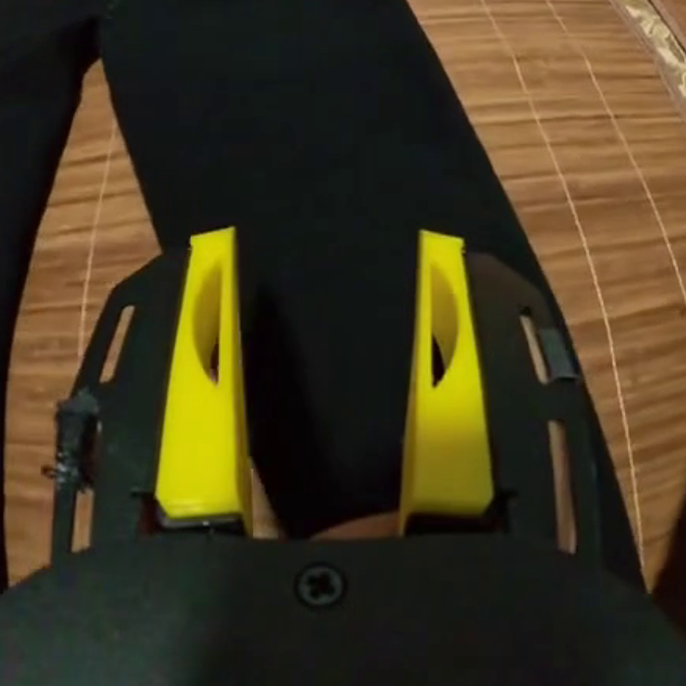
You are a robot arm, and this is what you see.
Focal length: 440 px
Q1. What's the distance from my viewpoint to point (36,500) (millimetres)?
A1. Approx. 270 mm.

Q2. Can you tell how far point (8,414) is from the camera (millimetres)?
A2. Approx. 283 mm.

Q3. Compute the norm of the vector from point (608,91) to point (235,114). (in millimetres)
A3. Approx. 330 mm.

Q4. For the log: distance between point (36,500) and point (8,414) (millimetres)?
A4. Approx. 70 mm.

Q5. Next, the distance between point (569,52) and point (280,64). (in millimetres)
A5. Approx. 272 mm.

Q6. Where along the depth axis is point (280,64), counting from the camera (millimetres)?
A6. Approx. 303 mm.

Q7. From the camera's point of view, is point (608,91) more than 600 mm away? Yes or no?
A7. No.

